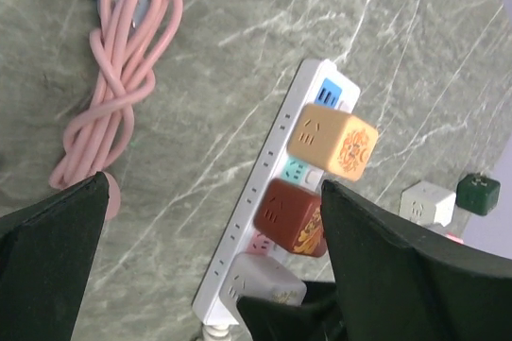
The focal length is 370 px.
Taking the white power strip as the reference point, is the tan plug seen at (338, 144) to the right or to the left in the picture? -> Right.
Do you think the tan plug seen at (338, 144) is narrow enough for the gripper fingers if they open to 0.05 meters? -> No.
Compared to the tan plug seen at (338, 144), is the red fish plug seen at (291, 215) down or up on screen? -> Down.
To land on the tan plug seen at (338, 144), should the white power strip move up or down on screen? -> Up.
